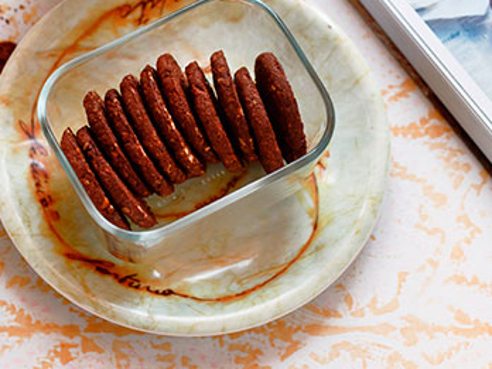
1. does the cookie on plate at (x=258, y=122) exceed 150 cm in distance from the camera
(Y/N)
N
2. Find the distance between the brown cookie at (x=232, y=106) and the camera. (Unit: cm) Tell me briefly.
Roughly 67.4 cm.
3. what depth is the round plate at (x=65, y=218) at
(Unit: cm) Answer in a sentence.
It's roughly 71.9 cm from the lens.
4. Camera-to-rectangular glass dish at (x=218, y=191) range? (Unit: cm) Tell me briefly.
72.2 cm.
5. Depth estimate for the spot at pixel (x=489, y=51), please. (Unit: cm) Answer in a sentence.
I'd say 75.0 cm.
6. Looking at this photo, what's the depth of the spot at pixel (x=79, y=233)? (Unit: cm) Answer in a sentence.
Its depth is about 71.6 cm.
